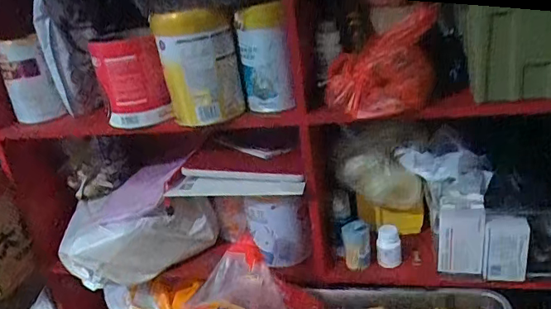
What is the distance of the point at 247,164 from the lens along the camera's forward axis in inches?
36.99

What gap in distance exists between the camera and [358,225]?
861mm

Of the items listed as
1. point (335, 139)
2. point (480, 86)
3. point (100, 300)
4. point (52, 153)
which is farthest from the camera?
point (100, 300)

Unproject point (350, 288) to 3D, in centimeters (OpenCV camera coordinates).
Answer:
(13.0, 23.3, 83.9)

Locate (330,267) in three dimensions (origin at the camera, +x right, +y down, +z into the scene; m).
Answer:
(0.103, 0.211, 0.908)

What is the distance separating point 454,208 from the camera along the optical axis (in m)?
0.784

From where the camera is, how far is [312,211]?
834 mm

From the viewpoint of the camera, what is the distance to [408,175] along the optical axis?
809mm

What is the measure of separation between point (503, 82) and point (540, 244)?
0.862ft

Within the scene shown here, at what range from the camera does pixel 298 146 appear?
0.839 meters

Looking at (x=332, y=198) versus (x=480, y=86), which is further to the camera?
(x=332, y=198)

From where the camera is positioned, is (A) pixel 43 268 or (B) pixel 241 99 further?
(A) pixel 43 268

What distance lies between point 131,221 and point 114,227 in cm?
3.3

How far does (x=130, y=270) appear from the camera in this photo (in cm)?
92.8

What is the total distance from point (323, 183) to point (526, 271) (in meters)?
0.352

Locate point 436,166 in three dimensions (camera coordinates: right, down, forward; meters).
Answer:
(0.265, 0.020, 0.798)

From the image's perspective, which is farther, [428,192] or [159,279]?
[159,279]

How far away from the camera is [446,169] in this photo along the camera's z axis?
2.666ft

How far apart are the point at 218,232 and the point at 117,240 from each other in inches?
7.58

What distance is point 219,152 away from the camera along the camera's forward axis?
933 millimetres

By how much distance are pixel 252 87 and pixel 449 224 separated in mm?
384

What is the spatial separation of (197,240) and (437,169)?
46.9 centimetres

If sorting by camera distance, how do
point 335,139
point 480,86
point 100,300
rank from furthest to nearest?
point 100,300 > point 335,139 > point 480,86
